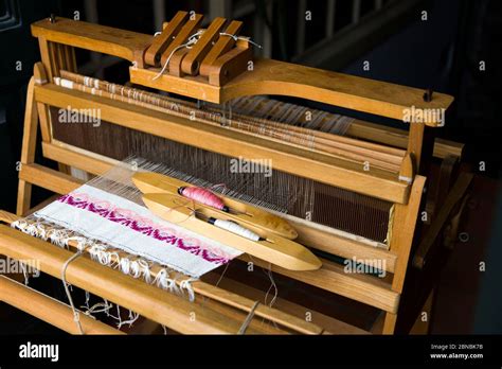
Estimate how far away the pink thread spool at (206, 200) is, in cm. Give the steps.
Endpoints: (177, 189), (229, 208)
Physical span ≈ 12.5 cm
Span in the image = √((229 - 177)² + (208 - 189)²) = 55 px
Focal length ≈ 650 px
Depth = focal length × physical span / span in the image = 650 × 12.5 / 55 = 147.7 cm
